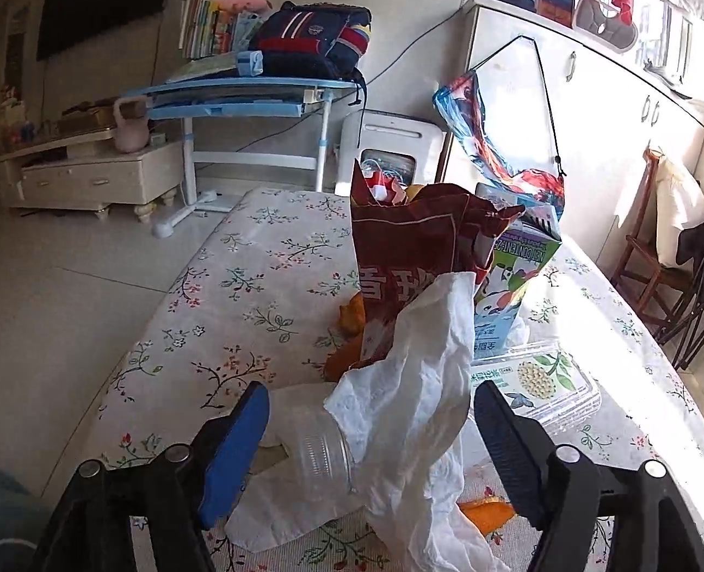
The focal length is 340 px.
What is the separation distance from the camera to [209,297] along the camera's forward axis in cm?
24.6

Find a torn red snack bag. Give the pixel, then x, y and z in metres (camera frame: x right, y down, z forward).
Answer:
(409, 250), at (0.025, -0.015, 0.145)

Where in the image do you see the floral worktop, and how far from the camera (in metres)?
(241, 299), 0.250 metres

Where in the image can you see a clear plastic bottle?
(325, 454)

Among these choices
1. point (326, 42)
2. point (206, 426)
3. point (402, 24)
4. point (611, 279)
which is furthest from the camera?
point (611, 279)

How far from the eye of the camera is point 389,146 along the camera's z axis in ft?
3.595

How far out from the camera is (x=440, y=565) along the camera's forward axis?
3.35 inches

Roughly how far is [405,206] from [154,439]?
17.0 cm

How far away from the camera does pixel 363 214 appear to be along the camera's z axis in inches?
5.58

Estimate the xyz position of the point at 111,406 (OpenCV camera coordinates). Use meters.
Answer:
(-0.143, 0.069, 0.151)

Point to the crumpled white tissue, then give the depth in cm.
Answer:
(415, 424), 10.0 cm

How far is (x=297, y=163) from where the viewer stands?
3.910 ft

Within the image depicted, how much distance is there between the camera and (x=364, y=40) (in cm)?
81.4

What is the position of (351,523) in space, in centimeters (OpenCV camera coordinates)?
(-0.2, 10.9, 12.7)

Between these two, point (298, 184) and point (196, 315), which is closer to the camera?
point (196, 315)

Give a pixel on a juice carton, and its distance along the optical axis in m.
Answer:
[513, 272], 0.133 m

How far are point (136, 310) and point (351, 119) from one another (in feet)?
2.975

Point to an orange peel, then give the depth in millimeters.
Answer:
(486,511), 123 millimeters

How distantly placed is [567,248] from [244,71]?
899 millimetres

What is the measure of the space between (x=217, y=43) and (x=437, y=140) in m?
0.953

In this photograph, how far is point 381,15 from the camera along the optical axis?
995 millimetres

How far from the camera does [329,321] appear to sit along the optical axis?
0.243m

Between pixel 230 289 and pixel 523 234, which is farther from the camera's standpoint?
pixel 230 289
